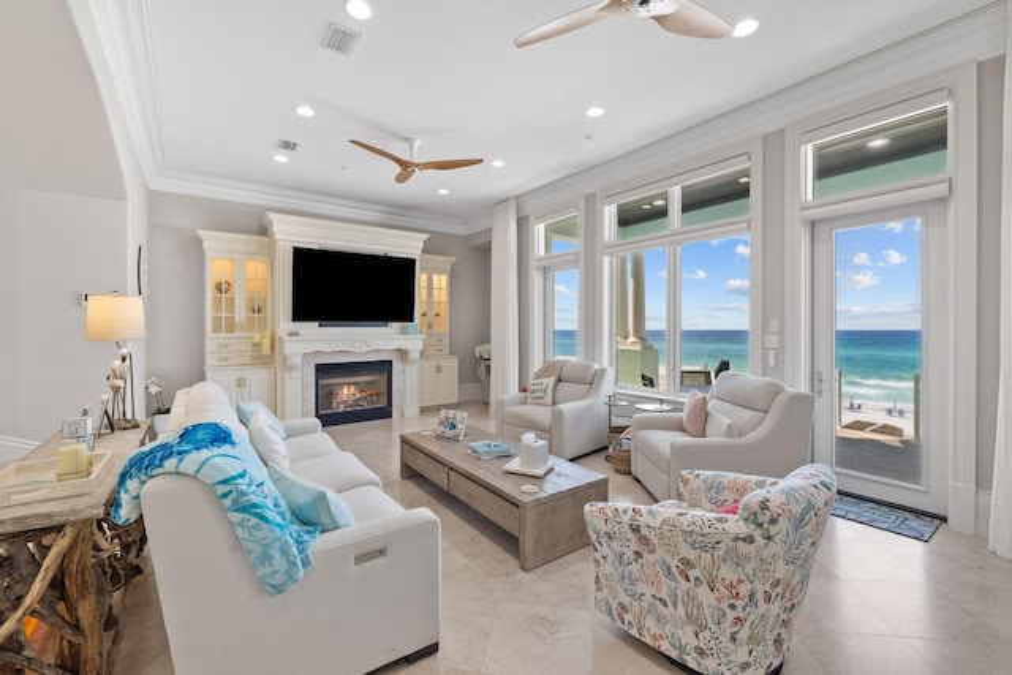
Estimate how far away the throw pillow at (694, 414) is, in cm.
349.6
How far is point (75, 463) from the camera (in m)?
1.65
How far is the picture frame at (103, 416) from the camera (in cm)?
249.8
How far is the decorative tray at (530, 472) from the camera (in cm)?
273.1
